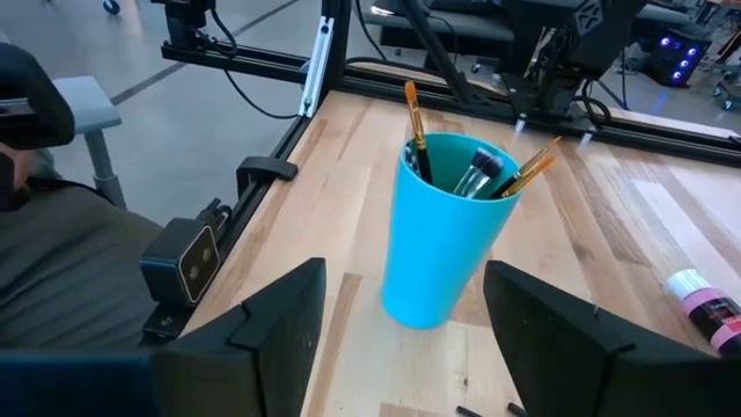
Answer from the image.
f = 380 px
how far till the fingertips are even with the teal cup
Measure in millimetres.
roughly 104 mm
